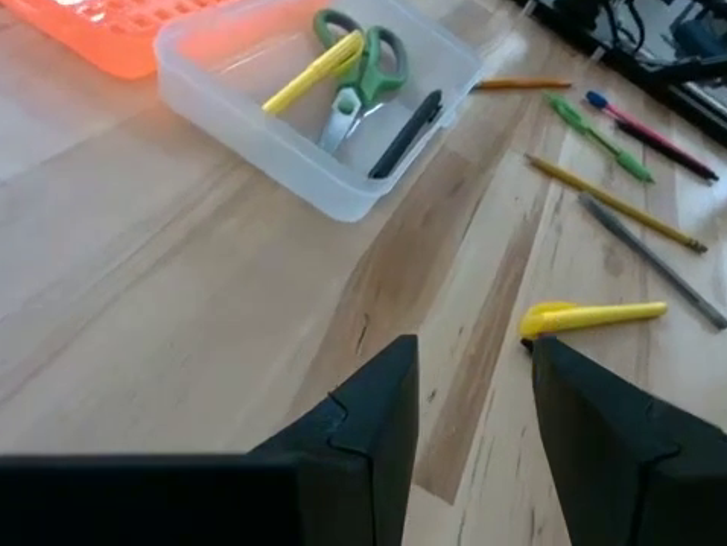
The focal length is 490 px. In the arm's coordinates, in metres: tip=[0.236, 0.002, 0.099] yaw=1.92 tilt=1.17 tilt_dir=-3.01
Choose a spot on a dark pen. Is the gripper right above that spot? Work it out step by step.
Dark pen: pixel (420, 114)
Where the gripper would land: (337, 513)
Gap right in the picture ~ 0.015 m
Gap up in the picture ~ 0.263 m
Picture right, in the arm's axes = (cos(yaw), sin(yaw)) = (cos(1.92), sin(1.92)) = (-0.342, 0.940)
Picture up, in the arm's axes = (-sin(yaw), cos(yaw)) = (-0.940, -0.342)
Move = gap right * picture right + gap up * picture up = 0.015 * (-0.342, 0.940) + 0.263 * (-0.940, -0.342) = (-0.252, -0.076) m
Target = tip + move = (0.236, 0.002) + (-0.252, -0.076) = (-0.016, -0.074) m
Length of the move = sqrt((-0.252)**2 + (-0.076)**2) = 0.263 m
Lined up (within 0.02 m)? 0.263 >= 0.02, so no
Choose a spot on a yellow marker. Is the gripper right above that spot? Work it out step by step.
Yellow marker: pixel (554, 317)
Where the gripper would land: (337, 513)
Gap right in the picture ~ 0.107 m
Gap up in the picture ~ 0.118 m
Picture right, in the arm's axes = (cos(yaw), sin(yaw)) = (cos(1.92), sin(1.92)) = (-0.342, 0.940)
Picture up, in the arm's axes = (-sin(yaw), cos(yaw)) = (-0.940, -0.342)
Move = gap right * picture right + gap up * picture up = 0.107 * (-0.342, 0.940) + 0.118 * (-0.940, -0.342) = (-0.148, 0.060) m
Target = tip + move = (0.236, 0.002) + (-0.148, 0.060) = (0.088, 0.062) m
Length of the move = sqrt((-0.148)**2 + 0.060**2) = 0.160 m
Lined up (within 0.02 m)? 0.160 >= 0.02, so no
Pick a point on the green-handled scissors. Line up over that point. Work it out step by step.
Green-handled scissors: pixel (365, 81)
Where the gripper would land: (337, 513)
Gap right in the picture ~ -0.028 m (measured in the arm's xy plane; from this camera angle, the point appears right of the landing spot)
Gap up in the picture ~ 0.269 m
Picture right, in the arm's axes = (cos(yaw), sin(yaw)) = (cos(1.92), sin(1.92)) = (-0.342, 0.940)
Picture up, in the arm's axes = (-sin(yaw), cos(yaw)) = (-0.940, -0.342)
Move = gap right * picture right + gap up * picture up = -0.028 * (-0.342, 0.940) + 0.269 * (-0.940, -0.342) = (-0.243, -0.118) m
Target = tip + move = (0.236, 0.002) + (-0.243, -0.118) = (-0.007, -0.116) m
Length of the move = sqrt((-0.243)**2 + (-0.118)**2) = 0.270 m
Lined up before the move (within 0.02 m)? 0.270 >= 0.02, so no
